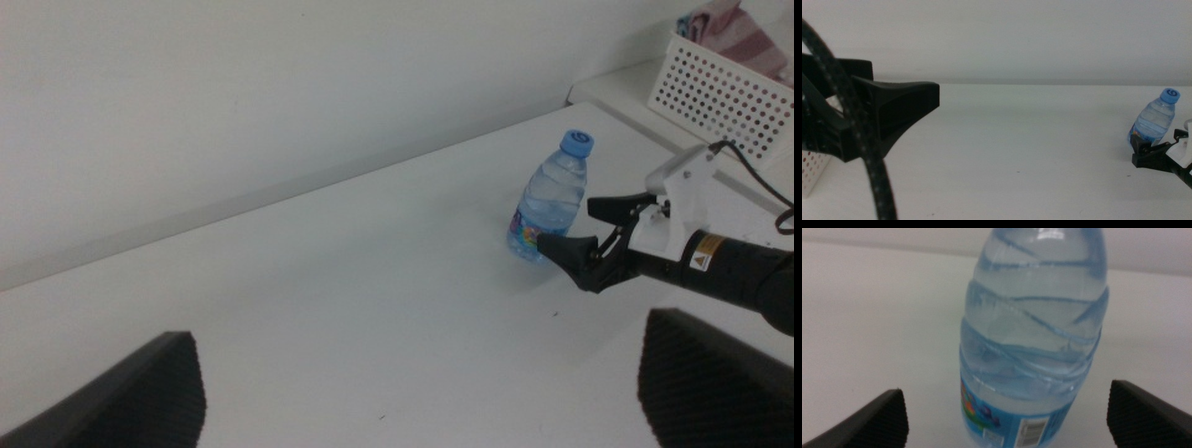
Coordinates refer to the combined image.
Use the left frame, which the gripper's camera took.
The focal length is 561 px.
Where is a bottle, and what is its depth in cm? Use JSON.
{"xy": [548, 200], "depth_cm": 61.5}
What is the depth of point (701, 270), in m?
0.48
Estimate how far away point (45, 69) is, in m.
0.50
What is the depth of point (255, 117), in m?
0.67
